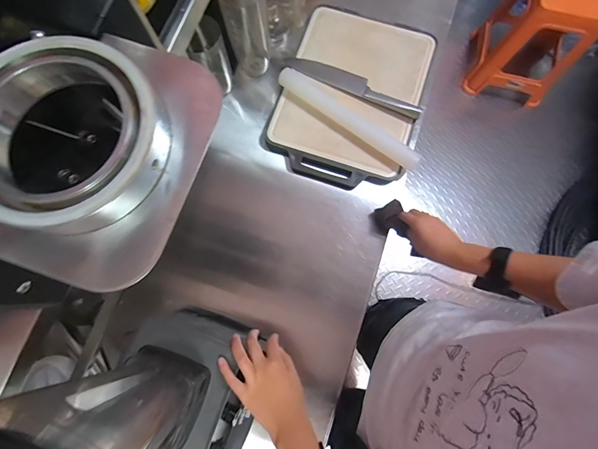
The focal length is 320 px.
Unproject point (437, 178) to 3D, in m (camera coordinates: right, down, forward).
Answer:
(0.655, -0.217, 1.495)

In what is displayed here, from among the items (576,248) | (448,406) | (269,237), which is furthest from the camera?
(576,248)

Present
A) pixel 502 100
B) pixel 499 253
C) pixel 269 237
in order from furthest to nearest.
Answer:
1. pixel 502 100
2. pixel 269 237
3. pixel 499 253

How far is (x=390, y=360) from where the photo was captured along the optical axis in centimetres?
47.9

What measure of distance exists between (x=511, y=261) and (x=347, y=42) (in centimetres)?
58.7

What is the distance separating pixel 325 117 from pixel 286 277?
627 millimetres

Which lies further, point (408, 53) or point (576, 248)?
point (576, 248)

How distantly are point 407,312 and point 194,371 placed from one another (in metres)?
0.365

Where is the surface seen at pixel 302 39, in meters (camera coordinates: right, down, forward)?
(0.009, -0.467, 0.801)

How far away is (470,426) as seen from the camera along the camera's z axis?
0.900 ft

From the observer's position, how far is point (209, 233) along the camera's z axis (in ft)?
3.443

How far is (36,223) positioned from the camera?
0.173 m

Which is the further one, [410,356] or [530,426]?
[410,356]

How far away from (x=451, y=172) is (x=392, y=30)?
939 mm

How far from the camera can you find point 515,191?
1.477 metres

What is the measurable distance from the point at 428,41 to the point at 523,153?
110.3 centimetres

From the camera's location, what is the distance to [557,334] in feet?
0.879

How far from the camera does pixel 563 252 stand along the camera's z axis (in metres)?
1.393

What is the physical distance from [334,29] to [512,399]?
2.563ft

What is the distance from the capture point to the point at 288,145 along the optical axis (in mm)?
682

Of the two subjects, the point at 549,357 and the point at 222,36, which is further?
the point at 222,36

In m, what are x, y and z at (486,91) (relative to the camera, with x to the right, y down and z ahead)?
(0.911, -0.645, 1.544)

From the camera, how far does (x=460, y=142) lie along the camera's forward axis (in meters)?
1.530
